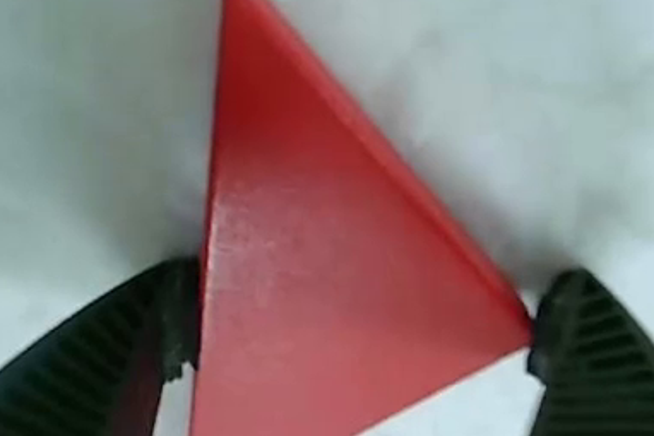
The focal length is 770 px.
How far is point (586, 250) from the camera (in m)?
0.12
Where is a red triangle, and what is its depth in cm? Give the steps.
Location: (353, 301)
Opposite edges: (206, 241), (490, 263)
Size in the image = sqrt((490 - 206)^2 + (263 - 241)^2) = 285 px
True size ≈ 4.3 cm
Depth = focal length * true size / size in the image = 770 * 4.3 / 285 = 11.6 cm
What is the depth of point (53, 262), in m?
0.13
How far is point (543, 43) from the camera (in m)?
0.10
